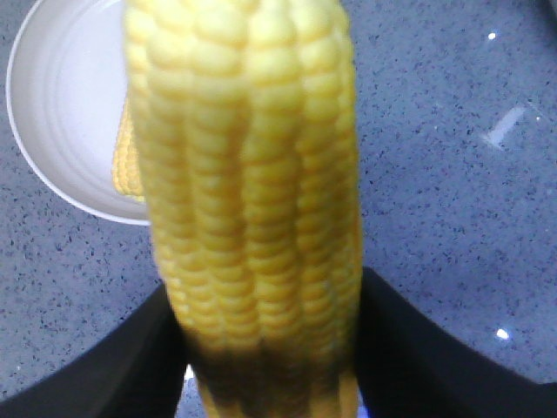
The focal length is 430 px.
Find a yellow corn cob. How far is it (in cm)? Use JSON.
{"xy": [242, 83], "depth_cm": 6.6}
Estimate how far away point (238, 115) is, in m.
0.068
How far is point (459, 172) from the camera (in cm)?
27.3
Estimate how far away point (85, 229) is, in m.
0.273
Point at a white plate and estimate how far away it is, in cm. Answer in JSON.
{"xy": [66, 74], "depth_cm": 28.8}
